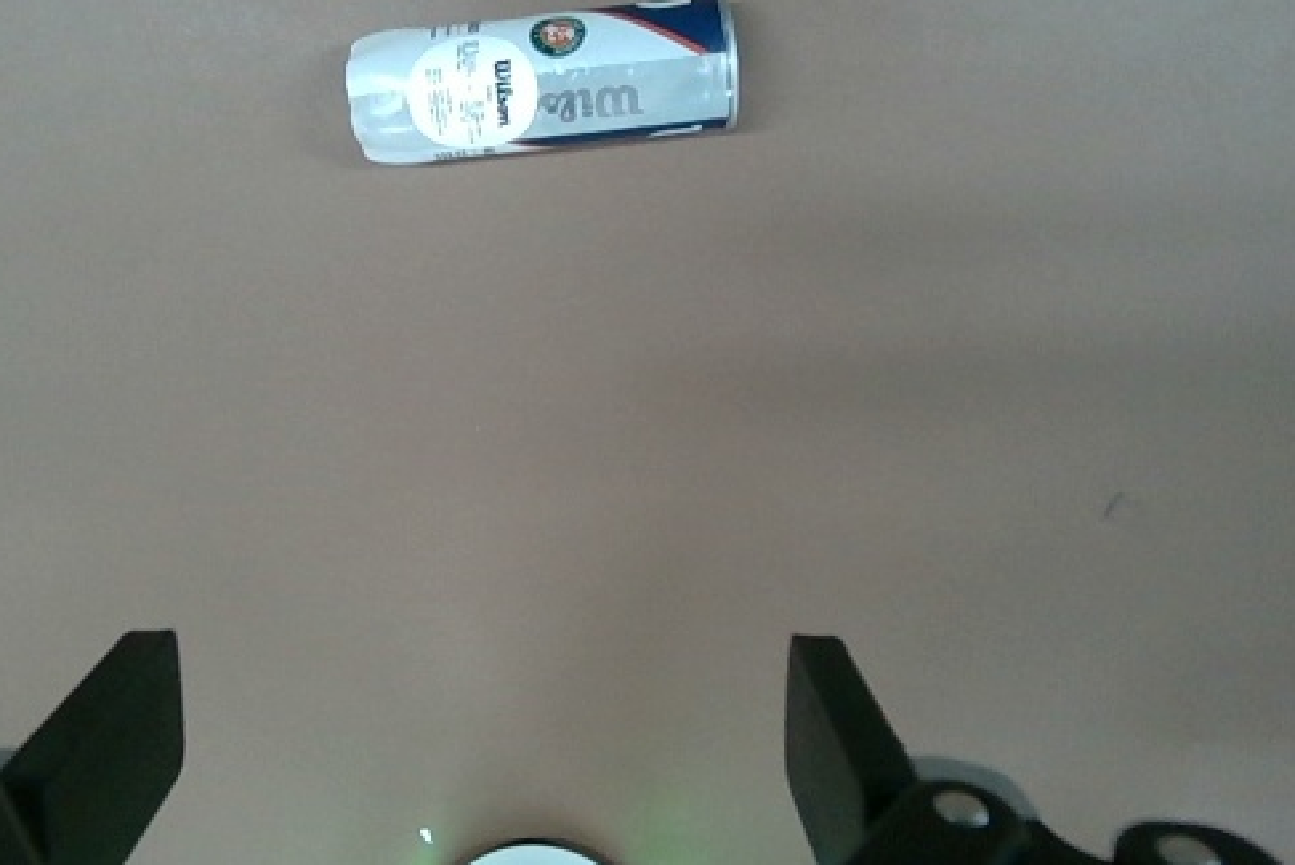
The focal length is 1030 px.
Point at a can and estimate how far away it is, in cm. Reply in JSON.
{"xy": [543, 89], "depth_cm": 55.3}
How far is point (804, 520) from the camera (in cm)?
67.7
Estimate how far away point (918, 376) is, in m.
0.655
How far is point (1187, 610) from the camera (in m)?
0.686
